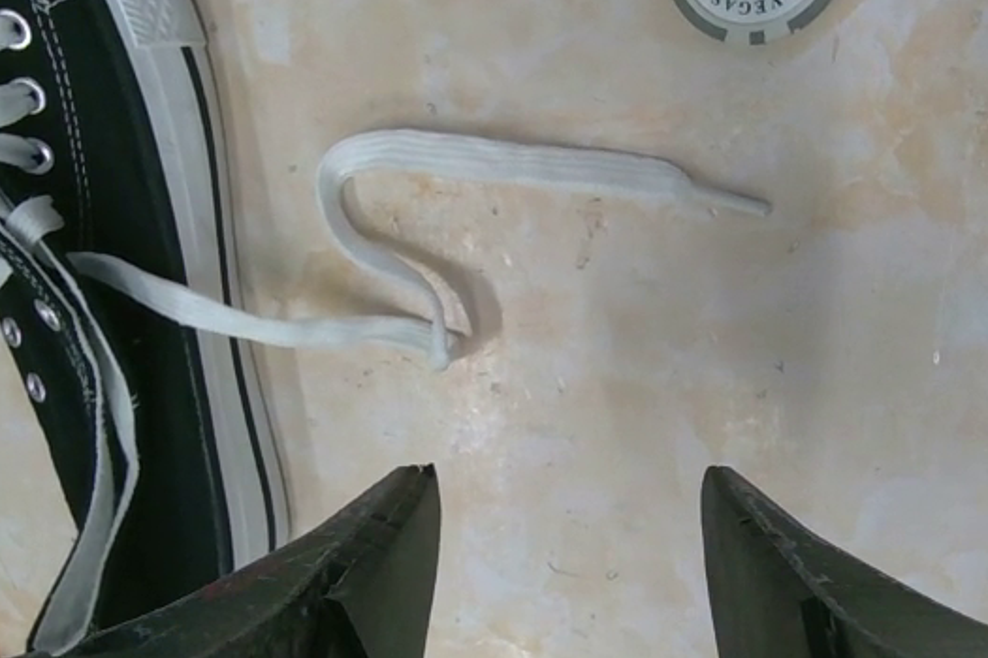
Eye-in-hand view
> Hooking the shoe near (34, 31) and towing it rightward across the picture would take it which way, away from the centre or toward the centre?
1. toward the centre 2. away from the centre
1. toward the centre
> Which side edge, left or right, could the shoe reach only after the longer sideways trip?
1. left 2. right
2. right
